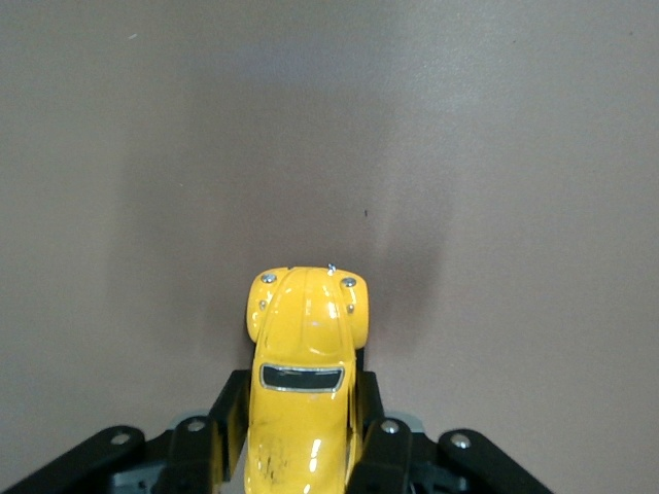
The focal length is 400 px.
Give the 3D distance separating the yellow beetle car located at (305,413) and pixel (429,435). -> It comes to 6.8 centimeters.
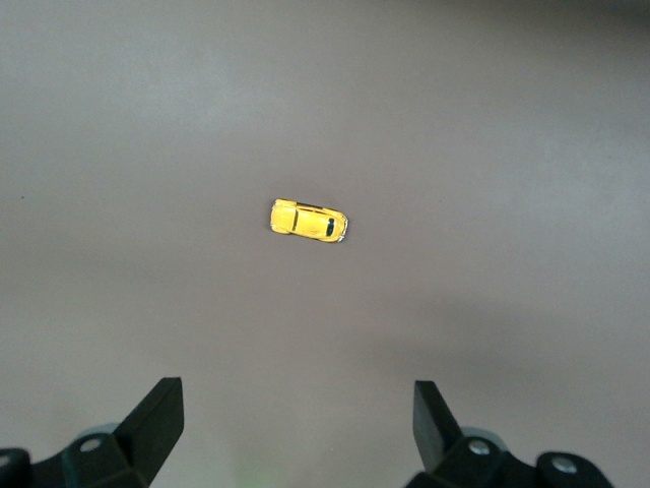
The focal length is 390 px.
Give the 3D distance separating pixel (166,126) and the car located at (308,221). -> It comes to 24.8 centimeters.
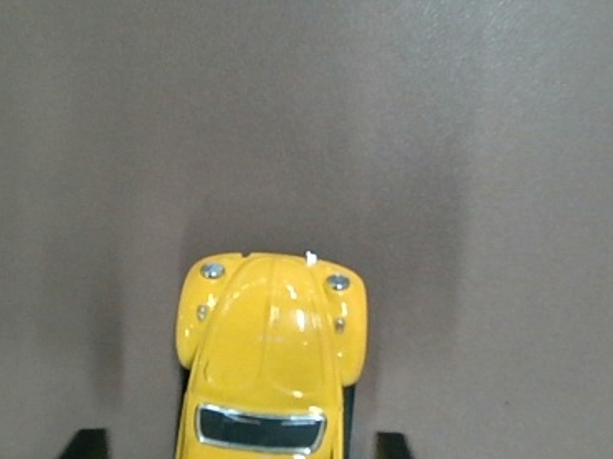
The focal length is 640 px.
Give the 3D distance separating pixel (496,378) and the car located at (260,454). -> It comes to 7.2 centimeters.
